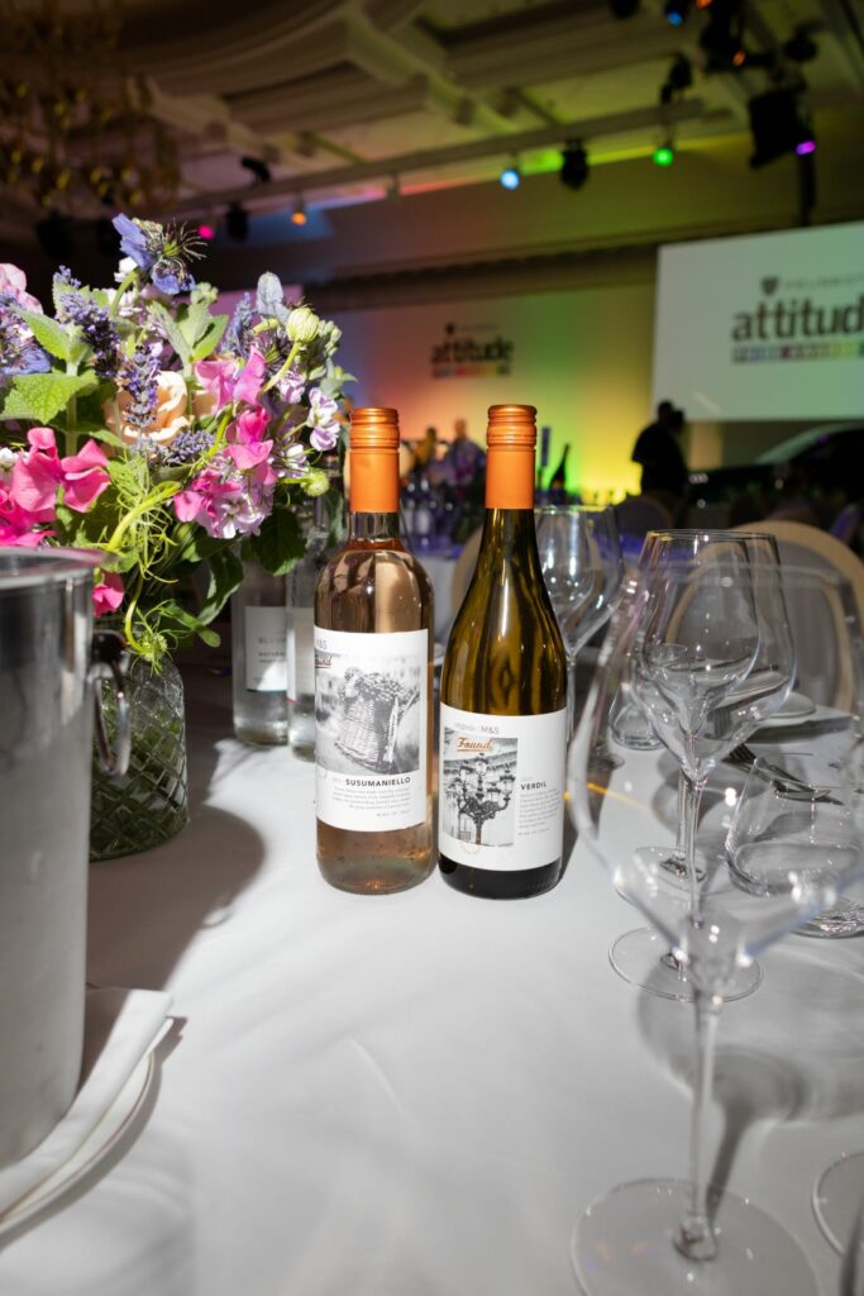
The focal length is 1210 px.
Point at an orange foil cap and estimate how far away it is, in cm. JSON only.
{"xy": [375, 461], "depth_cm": 67.6}
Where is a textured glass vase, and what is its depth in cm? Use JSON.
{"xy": [149, 766], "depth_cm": 74.8}
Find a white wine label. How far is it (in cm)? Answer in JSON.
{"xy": [370, 727], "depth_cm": 68.1}
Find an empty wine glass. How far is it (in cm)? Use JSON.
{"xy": [703, 718], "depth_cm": 67.4}
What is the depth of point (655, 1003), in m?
0.604
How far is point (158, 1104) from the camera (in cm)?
52.7
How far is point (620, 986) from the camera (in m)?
0.617
